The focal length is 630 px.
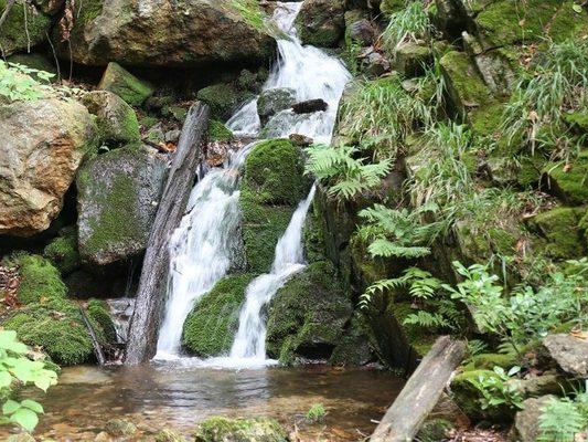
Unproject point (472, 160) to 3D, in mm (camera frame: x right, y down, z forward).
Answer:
(1772, -597, 6280)

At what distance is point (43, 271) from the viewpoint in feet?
27.9

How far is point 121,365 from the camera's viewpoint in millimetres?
7305

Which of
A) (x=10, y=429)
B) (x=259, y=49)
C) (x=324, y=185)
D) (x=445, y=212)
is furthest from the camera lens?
(x=259, y=49)

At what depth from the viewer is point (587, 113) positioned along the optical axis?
5730 mm

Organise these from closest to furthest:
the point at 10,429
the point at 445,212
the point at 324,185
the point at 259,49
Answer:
the point at 10,429
the point at 445,212
the point at 324,185
the point at 259,49

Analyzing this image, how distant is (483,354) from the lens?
4701 mm

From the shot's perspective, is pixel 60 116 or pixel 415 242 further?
pixel 60 116

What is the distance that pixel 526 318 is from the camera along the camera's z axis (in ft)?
14.7

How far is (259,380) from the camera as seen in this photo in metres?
6.36

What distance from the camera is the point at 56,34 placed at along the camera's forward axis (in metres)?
11.5

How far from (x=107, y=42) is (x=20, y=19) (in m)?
1.60

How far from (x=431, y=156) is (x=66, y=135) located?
4983mm

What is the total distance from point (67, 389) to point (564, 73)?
5732 millimetres

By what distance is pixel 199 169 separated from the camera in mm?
9964

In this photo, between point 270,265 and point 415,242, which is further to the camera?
point 270,265

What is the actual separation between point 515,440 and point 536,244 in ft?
6.97

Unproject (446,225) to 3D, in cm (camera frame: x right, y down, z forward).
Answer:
(141, 5, 587)

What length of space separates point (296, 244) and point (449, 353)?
3.88 meters

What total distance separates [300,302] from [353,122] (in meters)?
2.34

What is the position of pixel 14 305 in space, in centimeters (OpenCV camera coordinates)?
(-364, 110, 806)

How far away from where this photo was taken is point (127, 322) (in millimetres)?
8206
